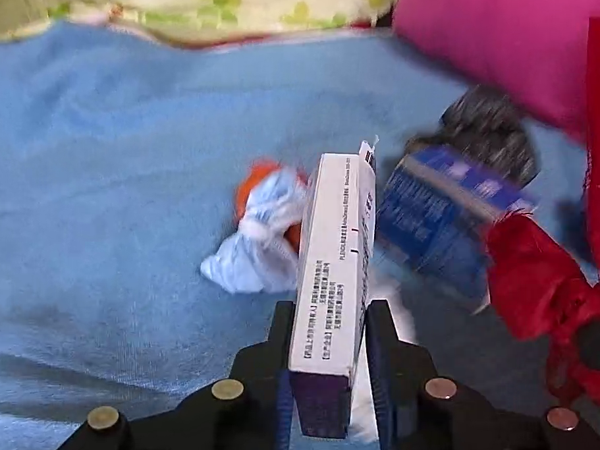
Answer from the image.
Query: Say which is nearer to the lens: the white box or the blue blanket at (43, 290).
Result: the white box
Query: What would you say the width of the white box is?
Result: ~0.8 in
